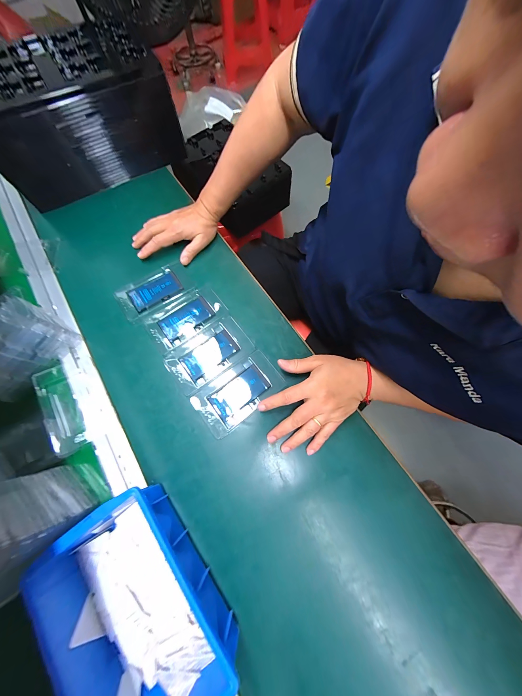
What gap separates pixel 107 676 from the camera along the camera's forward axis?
280 millimetres

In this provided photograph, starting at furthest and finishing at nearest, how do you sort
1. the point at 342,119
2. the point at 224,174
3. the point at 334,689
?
the point at 224,174
the point at 334,689
the point at 342,119

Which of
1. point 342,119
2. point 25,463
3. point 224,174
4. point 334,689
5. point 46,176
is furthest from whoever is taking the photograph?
point 46,176

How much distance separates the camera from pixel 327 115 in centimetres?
24.3

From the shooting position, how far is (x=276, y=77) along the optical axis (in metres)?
0.301

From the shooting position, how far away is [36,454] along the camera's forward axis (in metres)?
0.334

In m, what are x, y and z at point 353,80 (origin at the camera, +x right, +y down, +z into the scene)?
(0.074, -0.213, 0.183)

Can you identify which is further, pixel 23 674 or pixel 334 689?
pixel 23 674

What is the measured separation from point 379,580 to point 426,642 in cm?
7.3

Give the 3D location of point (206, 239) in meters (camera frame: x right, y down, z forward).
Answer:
(-0.100, -0.204, 0.443)

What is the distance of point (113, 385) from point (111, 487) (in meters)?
0.139

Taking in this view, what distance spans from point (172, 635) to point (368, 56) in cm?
53.9

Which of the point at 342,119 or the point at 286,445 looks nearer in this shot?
the point at 342,119

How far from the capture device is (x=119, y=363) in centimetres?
38.2

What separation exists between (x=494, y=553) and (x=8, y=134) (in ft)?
3.610

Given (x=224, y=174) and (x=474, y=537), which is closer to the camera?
(x=224, y=174)

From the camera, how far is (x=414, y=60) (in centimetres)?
14.7

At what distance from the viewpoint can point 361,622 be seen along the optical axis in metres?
0.276

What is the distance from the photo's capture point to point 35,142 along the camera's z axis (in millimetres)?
414

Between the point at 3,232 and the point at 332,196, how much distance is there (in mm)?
908

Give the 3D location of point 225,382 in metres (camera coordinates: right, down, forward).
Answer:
(-0.053, 0.051, 0.367)

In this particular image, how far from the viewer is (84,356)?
0.388 metres

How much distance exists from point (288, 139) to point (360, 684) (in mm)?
676
